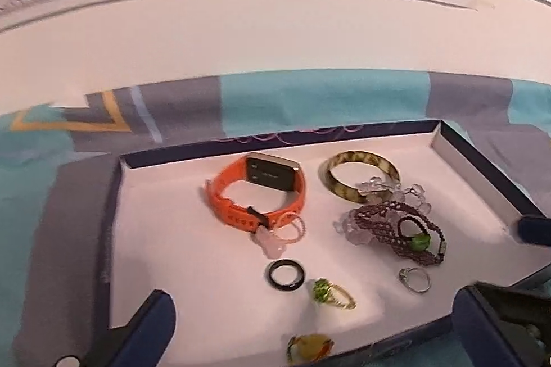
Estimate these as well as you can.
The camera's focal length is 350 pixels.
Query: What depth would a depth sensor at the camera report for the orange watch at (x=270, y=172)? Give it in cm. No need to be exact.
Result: 26 cm.
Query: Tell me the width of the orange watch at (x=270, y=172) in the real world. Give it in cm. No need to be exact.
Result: 7 cm.
